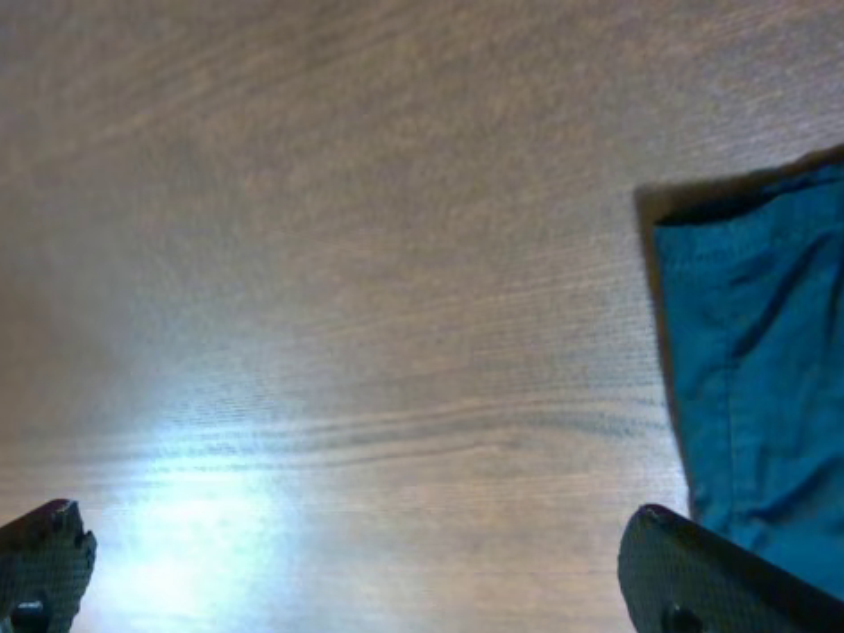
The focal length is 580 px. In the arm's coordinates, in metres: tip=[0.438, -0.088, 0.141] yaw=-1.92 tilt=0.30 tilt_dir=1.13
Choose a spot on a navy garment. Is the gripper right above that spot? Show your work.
Navy garment: pixel (798, 269)
Spot straight below the gripper: (470, 267)
Gap right in the picture ~ 0.106 m
Gap up in the picture ~ 0.013 m
Picture right, in the arm's axes = (cos(yaw), sin(yaw)) = (cos(-1.92), sin(-1.92)) = (-0.342, -0.940)
Picture up, in the arm's axes = (-sin(yaw), cos(yaw)) = (0.940, -0.342)
Move = gap right * picture right + gap up * picture up = 0.106 * (-0.342, -0.940) + 0.013 * (0.940, -0.342) = (-0.024, -0.104) m
Target = tip + move = (0.438, -0.088) + (-0.024, -0.104) = (0.414, -0.192) m
Distance to move = sqrt((-0.024)**2 + (-0.104)**2) = 0.107 m
Lined up (within 0.02 m)? 0.107 >= 0.02, so no
